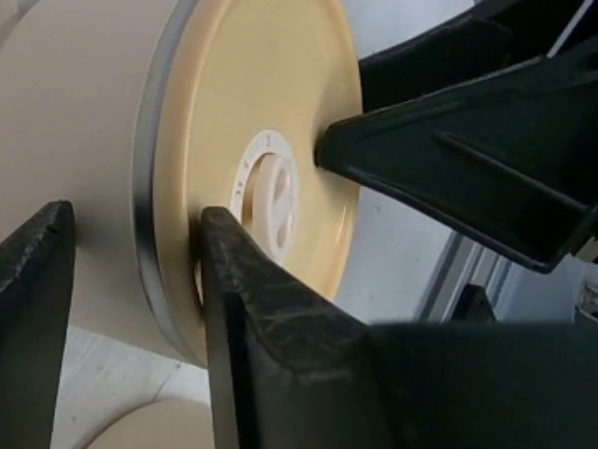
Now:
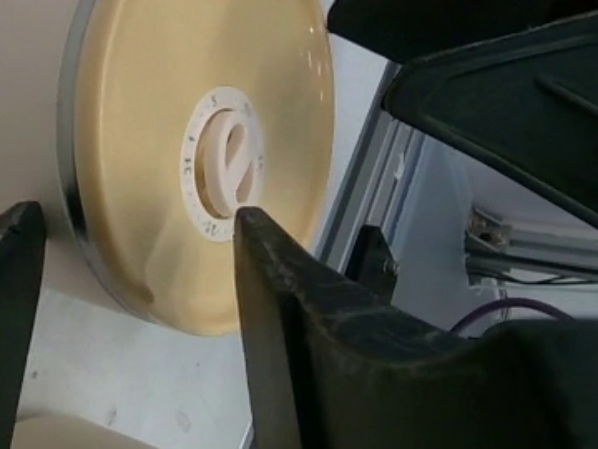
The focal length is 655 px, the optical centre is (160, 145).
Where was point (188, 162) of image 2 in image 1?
moved
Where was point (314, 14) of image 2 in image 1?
moved
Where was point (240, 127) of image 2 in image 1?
moved
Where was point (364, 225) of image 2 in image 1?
[468, 284]
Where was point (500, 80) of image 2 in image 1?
moved
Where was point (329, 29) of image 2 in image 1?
moved
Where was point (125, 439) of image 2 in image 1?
hidden
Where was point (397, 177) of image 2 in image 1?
hidden
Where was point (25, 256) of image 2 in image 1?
on the gripper
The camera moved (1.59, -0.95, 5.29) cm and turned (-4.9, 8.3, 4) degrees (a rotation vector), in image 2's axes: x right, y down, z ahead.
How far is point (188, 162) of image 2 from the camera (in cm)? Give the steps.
Same point in image 1: it moved, so can't triangulate
Depth ≈ 15.9 cm
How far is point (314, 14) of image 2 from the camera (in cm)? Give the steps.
Same point in image 1: it moved, so can't triangulate
Depth ≈ 20.7 cm
